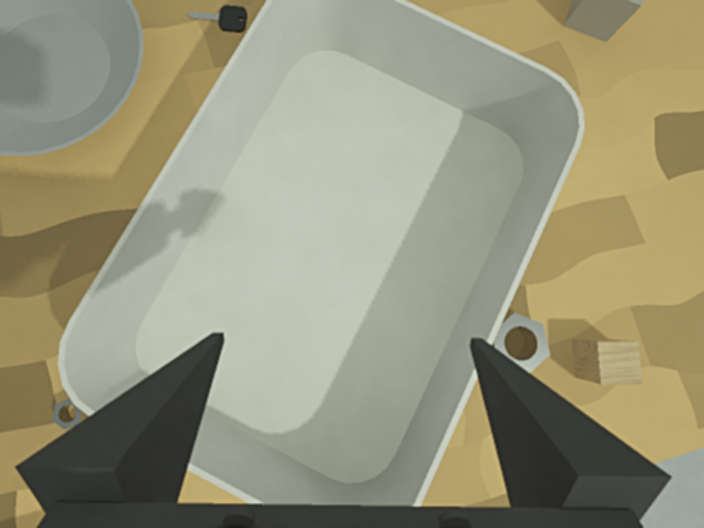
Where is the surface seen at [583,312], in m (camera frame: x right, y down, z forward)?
(0.183, 0.039, 0.295)

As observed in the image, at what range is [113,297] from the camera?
232 mm

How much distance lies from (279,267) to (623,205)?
0.285 m

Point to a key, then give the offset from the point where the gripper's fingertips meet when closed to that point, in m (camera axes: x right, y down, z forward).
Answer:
(226, 18), offset (-0.106, -0.232, 0.200)

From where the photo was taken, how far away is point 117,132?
30.4 cm

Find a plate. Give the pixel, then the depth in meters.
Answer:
(63, 69), 0.306 meters

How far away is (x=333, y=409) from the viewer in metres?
0.276

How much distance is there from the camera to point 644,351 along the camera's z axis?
0.292m

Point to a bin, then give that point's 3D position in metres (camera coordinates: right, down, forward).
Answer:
(334, 248), at (-0.013, -0.012, 0.293)

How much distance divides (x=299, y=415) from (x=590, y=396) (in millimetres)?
222

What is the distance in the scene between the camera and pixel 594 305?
0.970 ft

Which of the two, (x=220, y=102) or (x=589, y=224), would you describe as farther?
(x=589, y=224)

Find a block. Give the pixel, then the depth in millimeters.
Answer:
[607, 360], 261 millimeters

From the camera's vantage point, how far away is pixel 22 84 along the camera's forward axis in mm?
303

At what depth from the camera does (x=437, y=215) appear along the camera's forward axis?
0.299m

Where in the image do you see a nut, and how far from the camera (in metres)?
[531, 340], 0.279 metres

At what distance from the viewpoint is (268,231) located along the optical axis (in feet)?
0.962

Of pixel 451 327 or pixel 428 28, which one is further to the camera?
pixel 451 327

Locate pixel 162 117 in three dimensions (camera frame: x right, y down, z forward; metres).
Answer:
(-0.155, -0.120, 0.307)

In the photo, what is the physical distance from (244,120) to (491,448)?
308 mm

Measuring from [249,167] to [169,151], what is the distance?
6.7 centimetres
